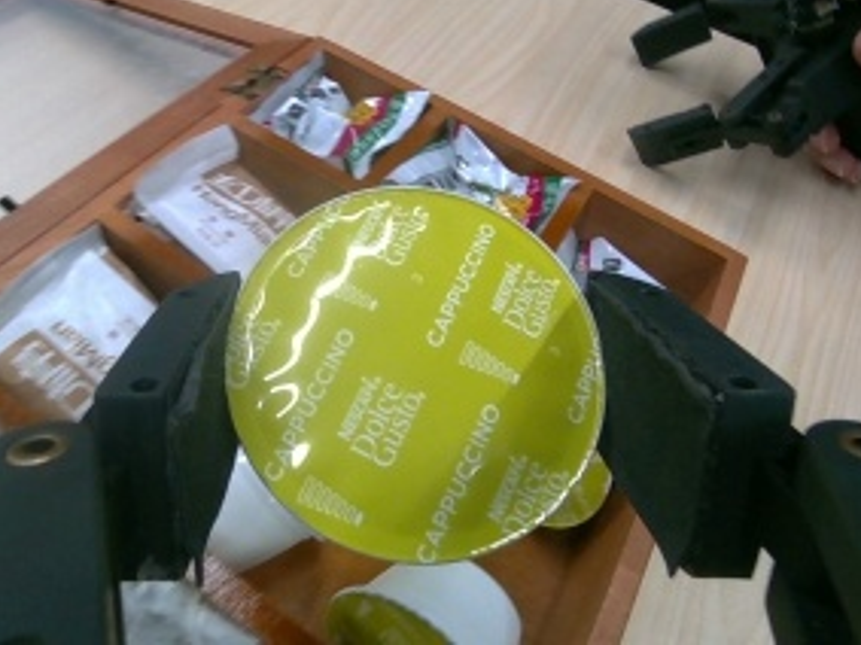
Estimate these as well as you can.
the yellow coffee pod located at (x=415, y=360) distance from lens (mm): 87
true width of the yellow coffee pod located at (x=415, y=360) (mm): 50
